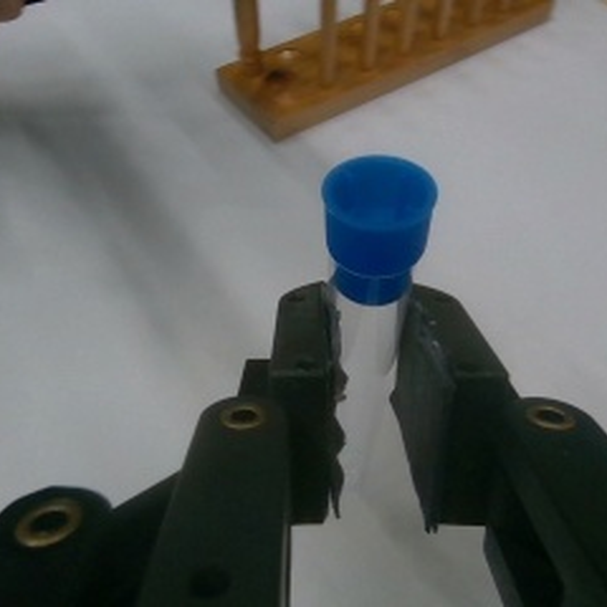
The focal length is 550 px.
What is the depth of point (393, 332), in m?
0.089
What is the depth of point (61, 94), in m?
0.352
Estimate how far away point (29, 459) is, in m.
0.211
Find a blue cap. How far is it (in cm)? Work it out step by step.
Pixel: (380, 190)
Edges: (327, 231), (428, 231)
Size in the image = 428 − 327 = 101 px
True size ≈ 1.3 cm
Depth = focal length × true size ÷ size in the image = 550 × 1.3 ÷ 101 = 7.1 cm
